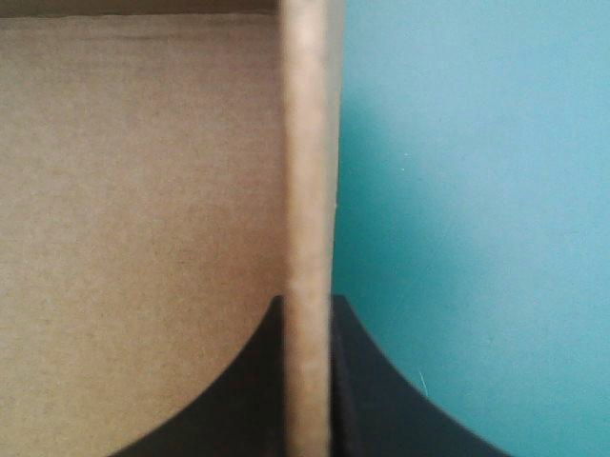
Distance of the spot at [367, 248] from the lens?
A) 393 mm B) 230 mm
B) 230 mm
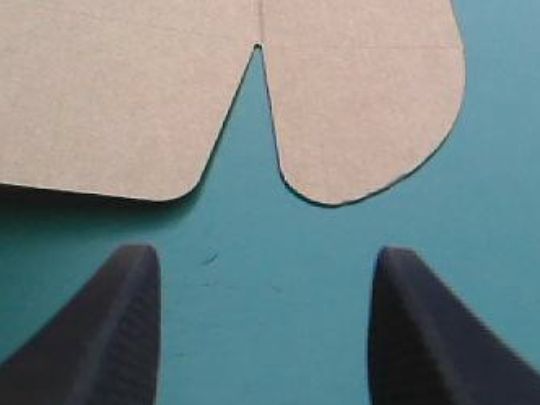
Distance of the spot at [332, 365] from the lens?
A) 286 mm B) 605 mm
A) 286 mm
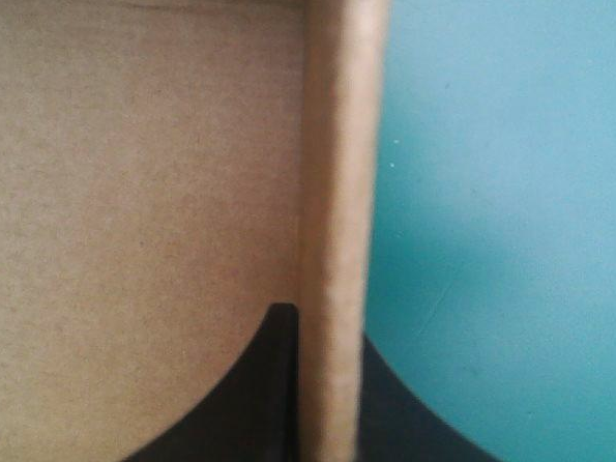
Distance of the spot at [579, 205] from the lens?
A) 150 mm B) 37 mm C) 74 mm
A) 150 mm
